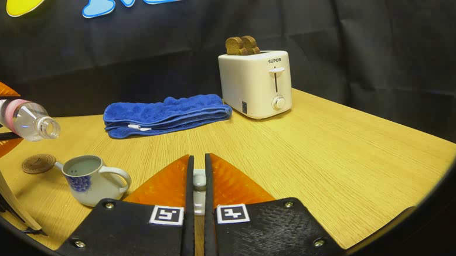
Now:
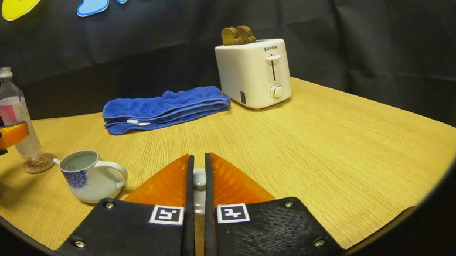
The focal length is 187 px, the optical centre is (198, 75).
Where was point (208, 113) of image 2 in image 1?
[209, 121]
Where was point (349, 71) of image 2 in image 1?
[349, 84]
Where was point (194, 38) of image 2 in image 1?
[198, 46]
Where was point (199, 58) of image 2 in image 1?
[202, 66]
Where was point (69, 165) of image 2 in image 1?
[72, 169]
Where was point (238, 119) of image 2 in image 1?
[238, 129]
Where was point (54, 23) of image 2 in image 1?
[59, 23]
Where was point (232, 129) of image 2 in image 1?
[233, 138]
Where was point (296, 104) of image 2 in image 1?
[296, 116]
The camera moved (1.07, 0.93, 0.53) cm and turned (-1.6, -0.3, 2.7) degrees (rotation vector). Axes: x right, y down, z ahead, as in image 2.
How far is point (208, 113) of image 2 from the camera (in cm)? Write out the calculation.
Same point in image 1: (209, 121)
Lens distortion: too large to triangulate
Depth by eye ≈ 45.2 cm
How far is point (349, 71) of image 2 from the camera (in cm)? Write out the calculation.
Same point in image 1: (349, 84)
Lens distortion: too large to triangulate
Depth by eye ≈ 51.9 cm
